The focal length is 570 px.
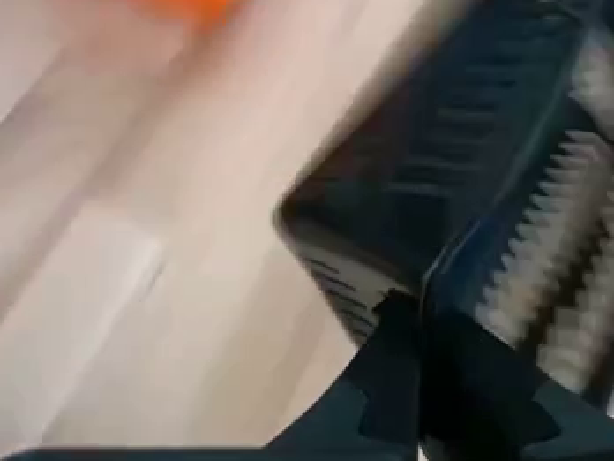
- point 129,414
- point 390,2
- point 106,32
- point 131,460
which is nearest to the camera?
point 131,460

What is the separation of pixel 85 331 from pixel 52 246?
0.139 feet

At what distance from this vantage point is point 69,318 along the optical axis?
276 millimetres

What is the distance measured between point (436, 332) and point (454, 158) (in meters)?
0.032

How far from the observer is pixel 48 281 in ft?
0.910

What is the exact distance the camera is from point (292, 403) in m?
0.290

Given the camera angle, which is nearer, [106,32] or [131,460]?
[131,460]

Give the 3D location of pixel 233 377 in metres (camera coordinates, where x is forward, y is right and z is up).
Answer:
(0.286, -0.034, -0.071)

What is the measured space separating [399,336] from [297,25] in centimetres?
28.2

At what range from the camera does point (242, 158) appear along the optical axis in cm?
31.1

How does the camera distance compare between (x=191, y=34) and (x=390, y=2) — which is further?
(x=390, y=2)

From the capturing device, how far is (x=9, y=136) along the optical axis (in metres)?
0.287

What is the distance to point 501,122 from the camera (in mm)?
104

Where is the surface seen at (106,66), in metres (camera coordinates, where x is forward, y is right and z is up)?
(0.305, -0.100, 0.083)

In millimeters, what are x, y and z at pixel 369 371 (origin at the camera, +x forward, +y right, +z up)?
(76, 9, -19)

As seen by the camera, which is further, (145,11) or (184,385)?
(145,11)

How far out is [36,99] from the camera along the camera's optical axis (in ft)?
0.961

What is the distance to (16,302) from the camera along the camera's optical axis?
27.3cm

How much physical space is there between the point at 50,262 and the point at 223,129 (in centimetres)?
10.5

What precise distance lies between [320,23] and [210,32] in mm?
64

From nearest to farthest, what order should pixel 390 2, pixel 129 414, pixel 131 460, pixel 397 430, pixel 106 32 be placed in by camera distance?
pixel 131 460 < pixel 397 430 < pixel 129 414 < pixel 106 32 < pixel 390 2

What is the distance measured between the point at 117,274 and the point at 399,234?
215 mm

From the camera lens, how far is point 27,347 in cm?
27.0
